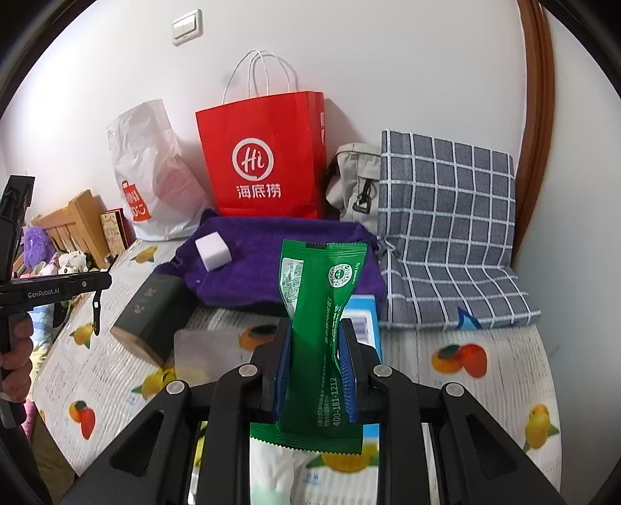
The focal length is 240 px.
[request] Say the depth of the spot at (365, 460). [m] Leave out the unit.
[reply] 0.173
[request] Say the depth of the spot at (274, 379). [m] Leave out the unit.
[reply] 0.072
[request] Say the depth of the spot at (387, 104). [m] Leave out the unit.
[reply] 0.394
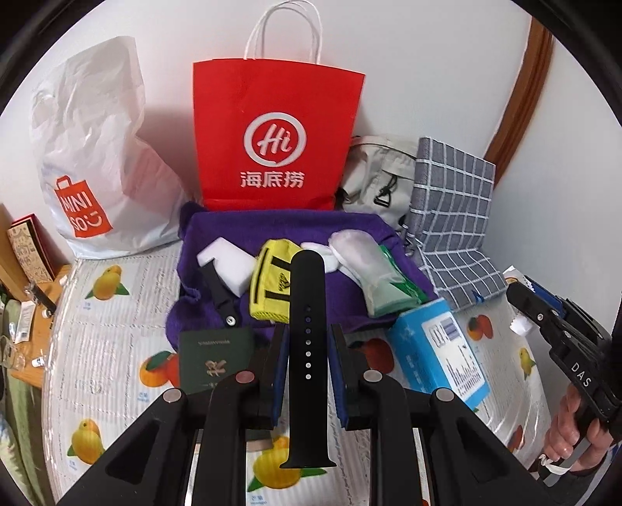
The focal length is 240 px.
[request] Say the depth of the spot at (308, 372). [m] Leave out the unit.
[reply] 0.114
[request] Say the depth of the spot at (384, 371). [m] Leave out the unit.
[reply] 0.282
[request] Say the depth of the spot at (283, 366). [m] Leave out the unit.
[reply] 0.091
